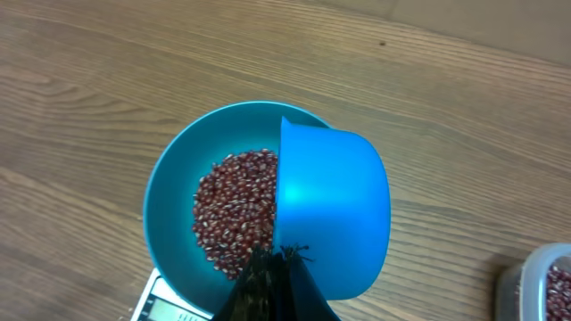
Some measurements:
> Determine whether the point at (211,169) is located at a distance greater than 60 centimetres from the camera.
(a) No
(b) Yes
(a)
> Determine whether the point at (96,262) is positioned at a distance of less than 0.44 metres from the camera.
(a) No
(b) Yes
(b)
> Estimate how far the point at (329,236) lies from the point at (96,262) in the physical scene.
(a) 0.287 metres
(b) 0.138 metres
(a)
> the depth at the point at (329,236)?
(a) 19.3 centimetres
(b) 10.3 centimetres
(b)
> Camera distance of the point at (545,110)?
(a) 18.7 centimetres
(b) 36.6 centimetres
(b)
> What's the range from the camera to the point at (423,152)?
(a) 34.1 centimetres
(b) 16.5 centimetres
(a)
